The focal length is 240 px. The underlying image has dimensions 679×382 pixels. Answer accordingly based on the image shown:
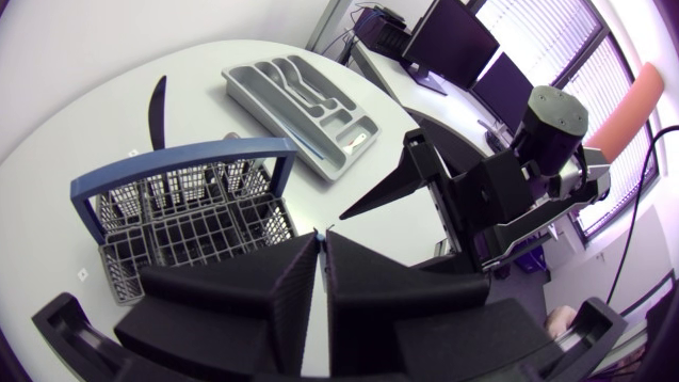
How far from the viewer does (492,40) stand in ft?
3.459

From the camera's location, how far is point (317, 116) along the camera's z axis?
0.567 m

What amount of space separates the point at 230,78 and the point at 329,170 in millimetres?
301

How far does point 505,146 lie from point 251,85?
1.757 m

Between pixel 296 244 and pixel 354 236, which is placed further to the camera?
pixel 354 236

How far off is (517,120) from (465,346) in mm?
1887

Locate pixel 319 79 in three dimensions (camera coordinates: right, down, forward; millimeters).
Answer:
(-58, -325, 653)

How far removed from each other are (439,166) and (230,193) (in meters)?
0.220

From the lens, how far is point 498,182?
127 millimetres

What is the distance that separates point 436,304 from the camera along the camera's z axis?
0.128 feet

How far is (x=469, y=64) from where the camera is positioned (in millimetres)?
1191

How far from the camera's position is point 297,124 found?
0.531 meters

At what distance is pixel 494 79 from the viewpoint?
49.97 inches

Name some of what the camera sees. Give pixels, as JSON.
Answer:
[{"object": "flat black utensil", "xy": [157, 106]}]

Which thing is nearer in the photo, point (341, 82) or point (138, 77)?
point (138, 77)

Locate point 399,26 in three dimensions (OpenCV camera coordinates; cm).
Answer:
(34.8, -91.6, 110.0)

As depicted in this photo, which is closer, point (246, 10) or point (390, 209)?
point (390, 209)

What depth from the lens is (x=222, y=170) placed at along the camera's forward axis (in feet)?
0.872
